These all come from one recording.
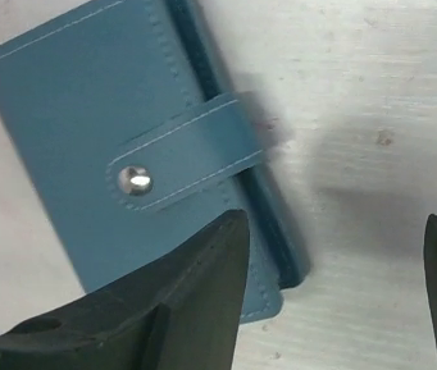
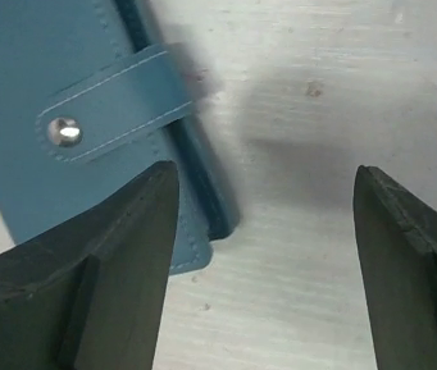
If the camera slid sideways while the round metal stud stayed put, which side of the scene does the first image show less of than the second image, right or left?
right

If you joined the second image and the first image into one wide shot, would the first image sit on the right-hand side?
no

